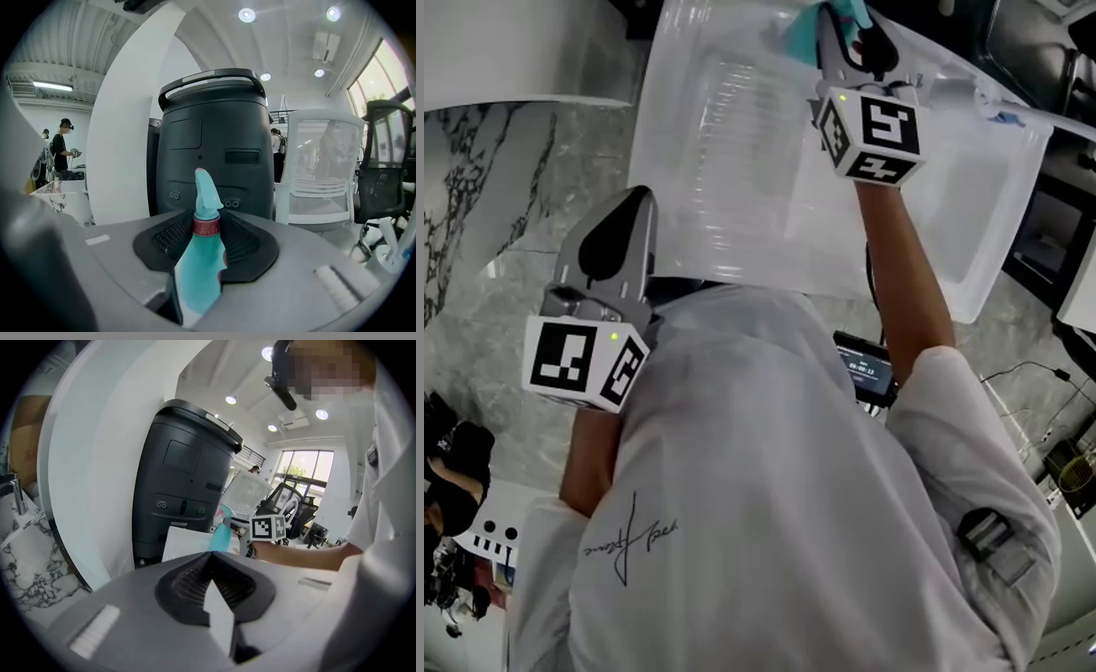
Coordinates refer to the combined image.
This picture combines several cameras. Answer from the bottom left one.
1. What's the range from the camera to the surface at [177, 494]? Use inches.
18.8
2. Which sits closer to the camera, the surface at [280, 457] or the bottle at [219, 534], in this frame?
bottle at [219, 534]
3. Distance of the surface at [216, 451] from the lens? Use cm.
48.6
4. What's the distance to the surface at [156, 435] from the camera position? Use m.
0.346
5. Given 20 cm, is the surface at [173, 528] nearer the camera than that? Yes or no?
No
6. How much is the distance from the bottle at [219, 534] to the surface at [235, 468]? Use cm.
619.0
